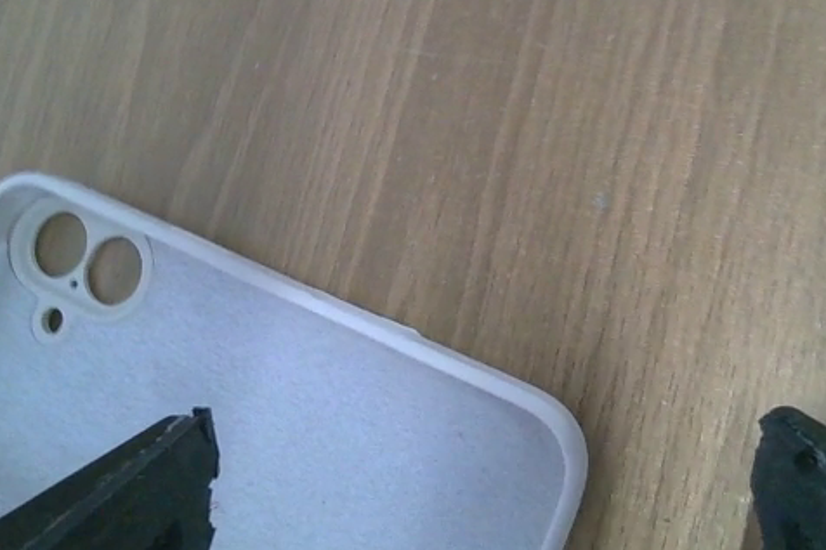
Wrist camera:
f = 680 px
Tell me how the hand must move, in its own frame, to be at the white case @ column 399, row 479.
left 1.6 cm, down 3.7 cm and forward 3.0 cm
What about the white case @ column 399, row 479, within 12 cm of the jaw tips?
yes
